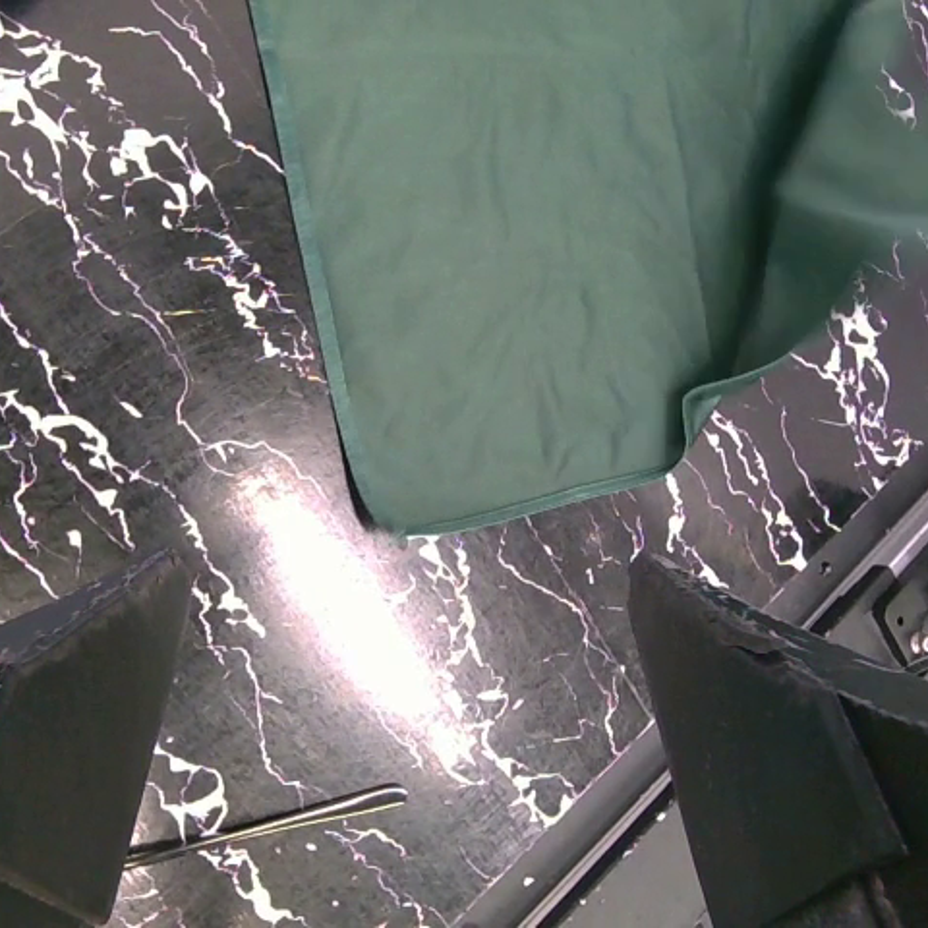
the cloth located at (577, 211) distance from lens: 16.2 inches
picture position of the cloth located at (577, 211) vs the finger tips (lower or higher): Higher
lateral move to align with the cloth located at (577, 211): Right by 3.3 inches
